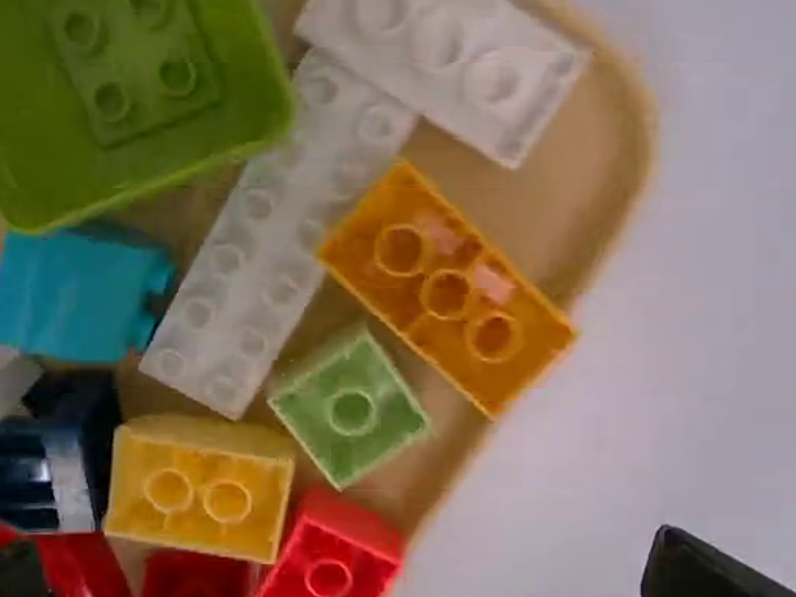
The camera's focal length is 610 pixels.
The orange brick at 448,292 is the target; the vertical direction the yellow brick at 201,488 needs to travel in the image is up.
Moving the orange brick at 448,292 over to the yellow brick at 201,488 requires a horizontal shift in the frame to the left.
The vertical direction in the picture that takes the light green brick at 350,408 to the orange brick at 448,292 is up.
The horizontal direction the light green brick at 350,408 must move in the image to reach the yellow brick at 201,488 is left.
